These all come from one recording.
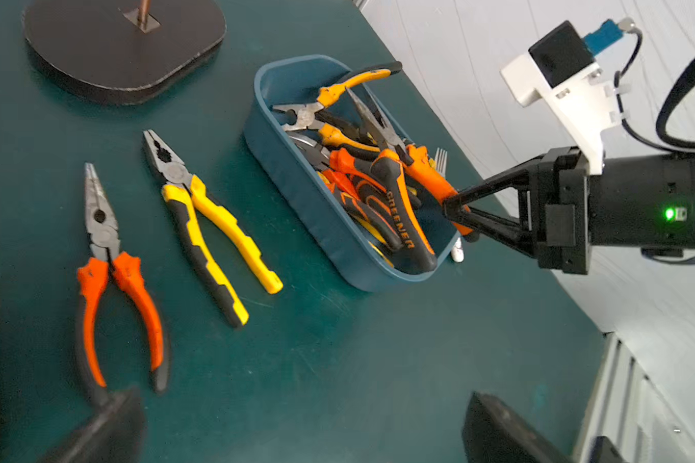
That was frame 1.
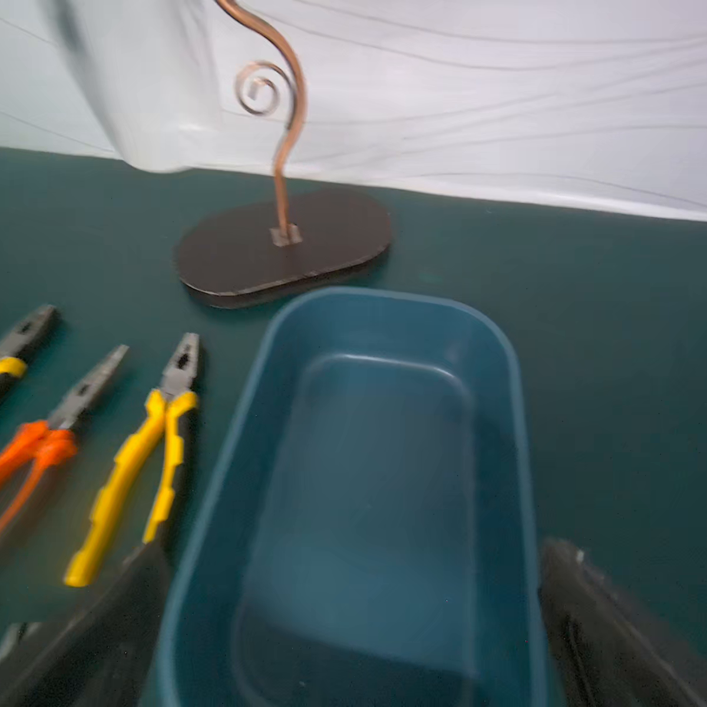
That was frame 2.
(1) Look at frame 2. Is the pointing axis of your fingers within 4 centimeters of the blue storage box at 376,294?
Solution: Yep.
